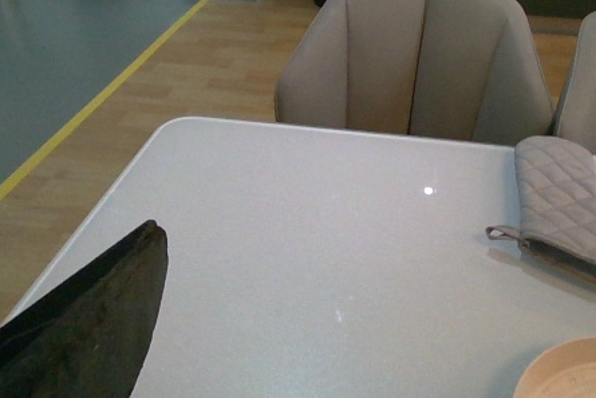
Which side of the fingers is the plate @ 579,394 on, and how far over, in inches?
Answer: Around 7.7 inches right.
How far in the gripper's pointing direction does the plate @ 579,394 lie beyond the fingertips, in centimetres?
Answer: That'd be 19.7 centimetres.
